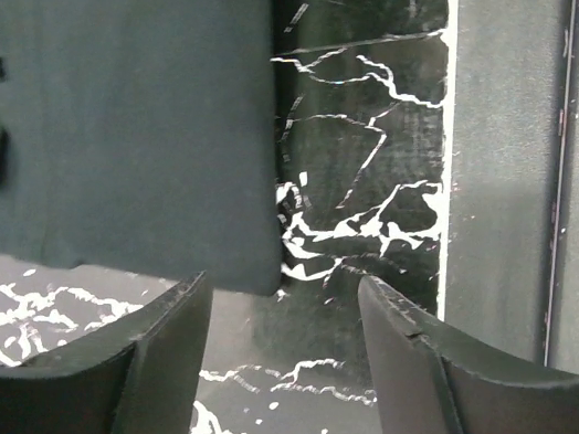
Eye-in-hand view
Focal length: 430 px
fingertips to the black fabric located at 133,105 along approach axis (cm) = 12.6
end effector lateral offset to the black fabric located at 133,105 (cm; use signs: + is right) = -8.7
